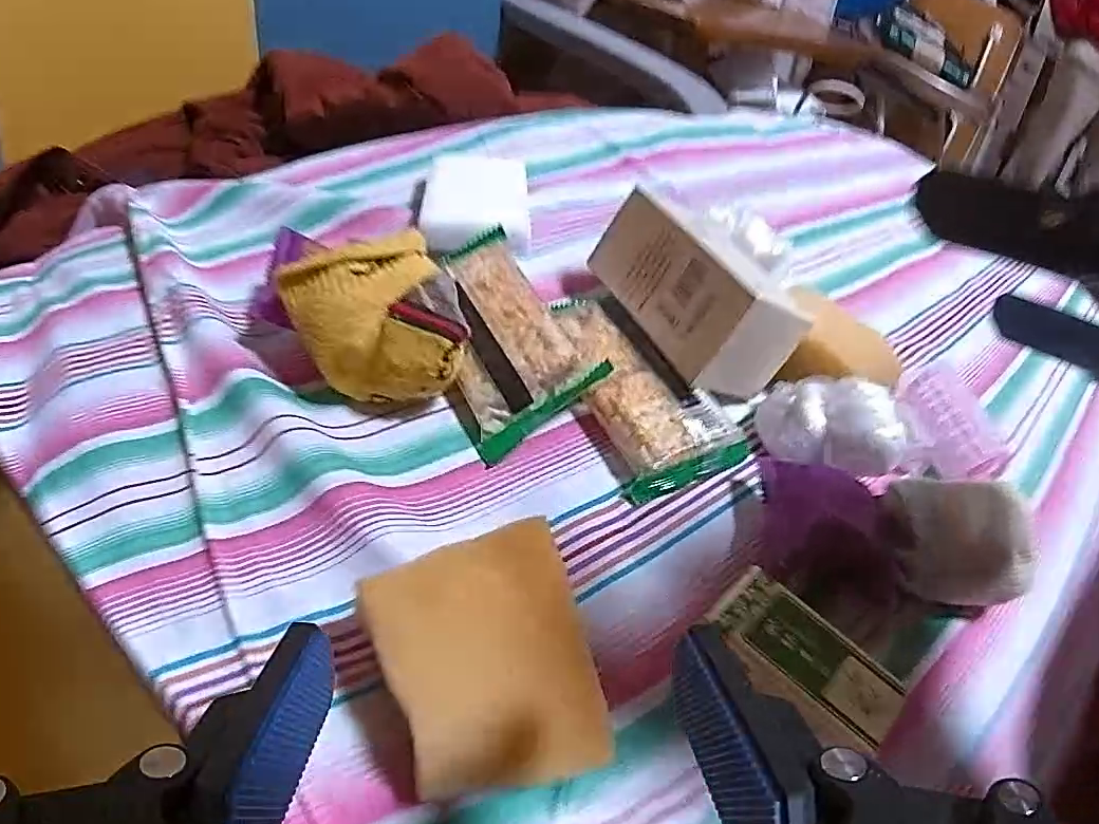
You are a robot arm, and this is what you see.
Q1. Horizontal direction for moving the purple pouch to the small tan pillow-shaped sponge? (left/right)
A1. left

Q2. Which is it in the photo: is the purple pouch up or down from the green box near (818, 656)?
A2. up

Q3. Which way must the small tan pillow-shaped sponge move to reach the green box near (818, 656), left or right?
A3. right

